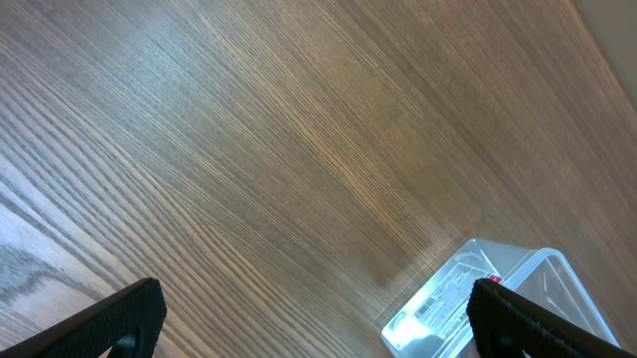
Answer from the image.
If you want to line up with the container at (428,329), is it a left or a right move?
From what I can see, right.
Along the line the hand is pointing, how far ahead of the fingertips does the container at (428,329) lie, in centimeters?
Still 13.8 centimeters.
